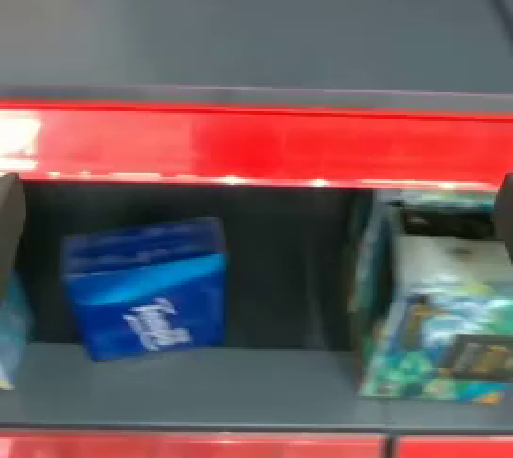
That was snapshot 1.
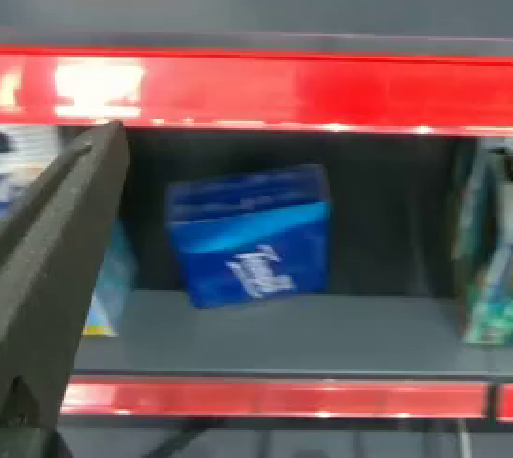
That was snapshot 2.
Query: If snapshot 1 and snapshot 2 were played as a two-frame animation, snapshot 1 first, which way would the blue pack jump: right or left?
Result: Right.
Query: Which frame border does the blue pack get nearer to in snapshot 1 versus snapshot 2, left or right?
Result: Left.
